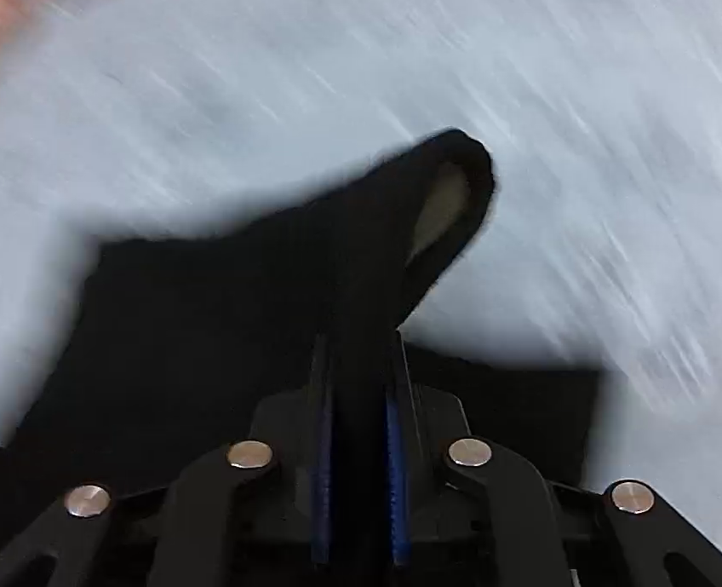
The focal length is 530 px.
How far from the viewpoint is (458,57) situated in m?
0.409

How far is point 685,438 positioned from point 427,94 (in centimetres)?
30.5

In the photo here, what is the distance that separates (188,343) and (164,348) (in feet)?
0.055

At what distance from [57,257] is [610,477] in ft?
1.392

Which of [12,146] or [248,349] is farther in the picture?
[12,146]

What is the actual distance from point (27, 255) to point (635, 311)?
0.471m

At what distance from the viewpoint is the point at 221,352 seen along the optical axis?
285mm

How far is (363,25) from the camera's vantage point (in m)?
0.483

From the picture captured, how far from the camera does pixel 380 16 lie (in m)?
0.485

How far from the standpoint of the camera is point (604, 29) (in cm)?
38.8

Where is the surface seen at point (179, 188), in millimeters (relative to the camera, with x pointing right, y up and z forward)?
(-146, 81, 401)

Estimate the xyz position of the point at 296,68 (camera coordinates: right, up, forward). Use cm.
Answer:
(-6.1, 21.0, 46.3)

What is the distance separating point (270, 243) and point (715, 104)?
13.16 inches

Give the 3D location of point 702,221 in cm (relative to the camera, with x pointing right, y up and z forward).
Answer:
(19.9, 3.6, 26.0)

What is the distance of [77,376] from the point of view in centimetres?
30.5

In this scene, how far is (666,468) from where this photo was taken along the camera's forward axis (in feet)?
0.652

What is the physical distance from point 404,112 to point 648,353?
0.250 meters

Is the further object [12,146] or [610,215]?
[12,146]

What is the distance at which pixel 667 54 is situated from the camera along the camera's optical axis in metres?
0.349

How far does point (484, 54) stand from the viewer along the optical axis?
0.403 meters

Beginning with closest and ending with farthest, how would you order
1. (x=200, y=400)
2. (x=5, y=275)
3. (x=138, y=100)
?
(x=200, y=400) → (x=5, y=275) → (x=138, y=100)

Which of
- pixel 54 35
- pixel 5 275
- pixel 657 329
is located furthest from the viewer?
pixel 54 35

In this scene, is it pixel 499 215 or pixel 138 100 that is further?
pixel 138 100
